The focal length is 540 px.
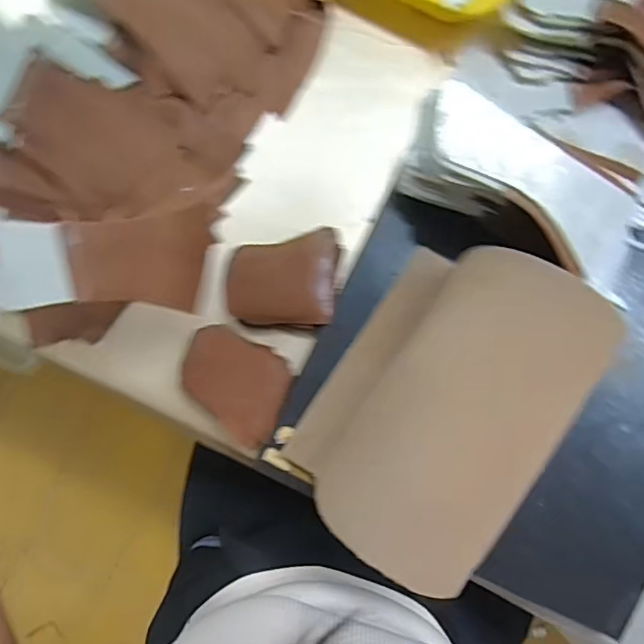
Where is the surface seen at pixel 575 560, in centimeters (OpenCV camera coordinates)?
(19.0, 17.9, 36.6)

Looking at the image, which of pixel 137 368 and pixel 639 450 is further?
pixel 137 368

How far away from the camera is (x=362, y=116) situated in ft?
1.506

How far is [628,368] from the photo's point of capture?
0.381m

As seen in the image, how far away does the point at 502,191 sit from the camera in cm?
32.6

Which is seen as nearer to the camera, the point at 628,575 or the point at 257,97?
the point at 628,575

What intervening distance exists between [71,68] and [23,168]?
0.077 m

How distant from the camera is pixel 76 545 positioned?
1.230 metres

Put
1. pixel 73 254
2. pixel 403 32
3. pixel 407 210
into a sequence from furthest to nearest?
pixel 403 32, pixel 407 210, pixel 73 254

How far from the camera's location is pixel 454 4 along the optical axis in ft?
1.322

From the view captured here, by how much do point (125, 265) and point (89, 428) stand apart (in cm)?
103.5

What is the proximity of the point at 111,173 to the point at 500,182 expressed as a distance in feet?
0.910

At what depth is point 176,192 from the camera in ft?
1.445

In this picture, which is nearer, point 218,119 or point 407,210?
point 407,210

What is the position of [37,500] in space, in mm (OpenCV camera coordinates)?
(-626, 403, 1204)

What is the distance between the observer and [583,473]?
1.235ft

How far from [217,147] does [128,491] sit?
107.8 centimetres

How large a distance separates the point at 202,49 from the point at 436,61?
178 mm

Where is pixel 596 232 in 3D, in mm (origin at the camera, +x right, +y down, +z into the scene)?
(181, -57, 350)

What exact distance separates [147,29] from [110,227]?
0.179 m

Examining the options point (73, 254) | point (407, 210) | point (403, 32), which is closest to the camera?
point (73, 254)

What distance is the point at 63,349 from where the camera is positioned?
1.436 ft

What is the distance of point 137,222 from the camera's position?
14.26 inches
